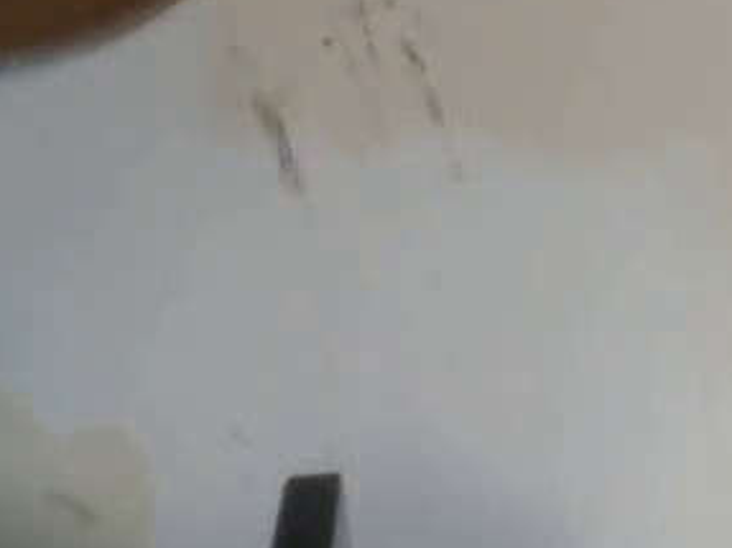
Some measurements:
Pixel (256, 166) is at a depth of 0.321 meters.
Pixel (511, 133) sits 0.325 meters from the camera.
The camera depth at pixel (409, 85) is 0.326 meters.
